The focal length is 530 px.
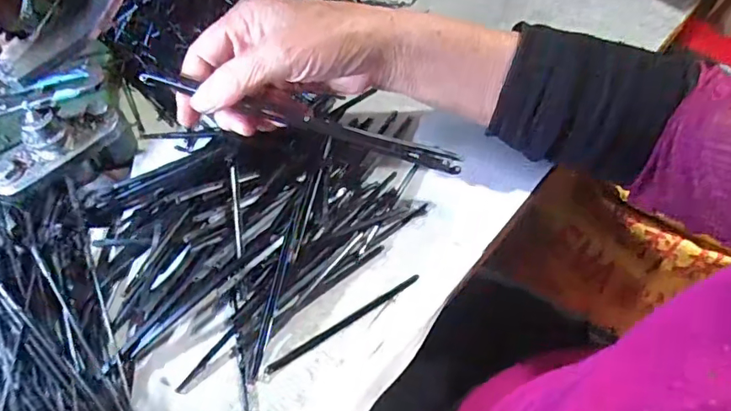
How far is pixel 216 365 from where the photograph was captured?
28.0 cm

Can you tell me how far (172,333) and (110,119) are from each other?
0.136 m

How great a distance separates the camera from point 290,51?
27.8 centimetres

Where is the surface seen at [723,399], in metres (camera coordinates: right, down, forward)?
(0.136, 0.074, 0.201)

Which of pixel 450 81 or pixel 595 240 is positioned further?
pixel 595 240

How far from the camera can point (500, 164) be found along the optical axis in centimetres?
35.9

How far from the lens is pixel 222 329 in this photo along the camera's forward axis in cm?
28.9

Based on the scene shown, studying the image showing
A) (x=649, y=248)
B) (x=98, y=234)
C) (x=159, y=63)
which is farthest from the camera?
(x=649, y=248)

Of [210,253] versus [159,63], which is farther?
[159,63]

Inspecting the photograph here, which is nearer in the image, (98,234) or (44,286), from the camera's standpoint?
(44,286)

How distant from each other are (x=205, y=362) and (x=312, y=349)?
56mm

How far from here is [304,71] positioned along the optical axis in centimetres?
28.7

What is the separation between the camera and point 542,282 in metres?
0.641

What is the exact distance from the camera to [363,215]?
327 millimetres

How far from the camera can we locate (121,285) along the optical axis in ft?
0.975

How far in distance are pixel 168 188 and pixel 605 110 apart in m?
0.275

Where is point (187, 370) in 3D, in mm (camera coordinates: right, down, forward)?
(-94, 87, 278)

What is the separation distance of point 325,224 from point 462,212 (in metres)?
0.093

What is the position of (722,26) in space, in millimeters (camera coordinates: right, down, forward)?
(420, -211, 624)

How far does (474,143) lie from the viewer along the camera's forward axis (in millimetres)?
365

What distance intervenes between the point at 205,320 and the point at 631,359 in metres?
0.219

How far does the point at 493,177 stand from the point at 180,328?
0.711 feet

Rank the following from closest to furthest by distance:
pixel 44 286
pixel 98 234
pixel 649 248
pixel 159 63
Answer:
1. pixel 44 286
2. pixel 98 234
3. pixel 159 63
4. pixel 649 248
